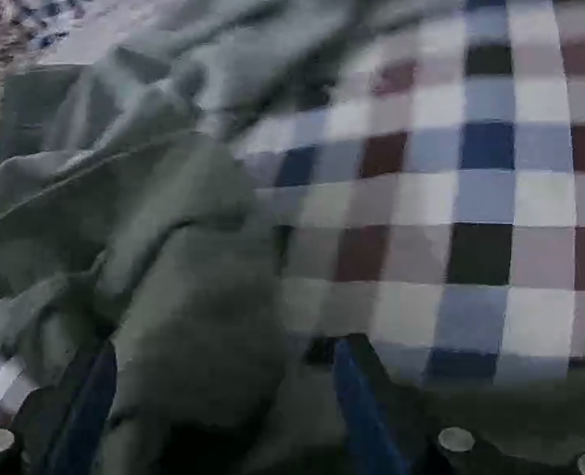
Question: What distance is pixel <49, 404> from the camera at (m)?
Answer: 0.080 m

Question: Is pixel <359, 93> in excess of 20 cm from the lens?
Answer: Yes

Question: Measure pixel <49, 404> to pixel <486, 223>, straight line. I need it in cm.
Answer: 15.6 cm

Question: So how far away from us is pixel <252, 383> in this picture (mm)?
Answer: 158 mm

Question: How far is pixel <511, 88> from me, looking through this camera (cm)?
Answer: 19.6 cm

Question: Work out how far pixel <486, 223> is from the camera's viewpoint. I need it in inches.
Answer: 6.9 in

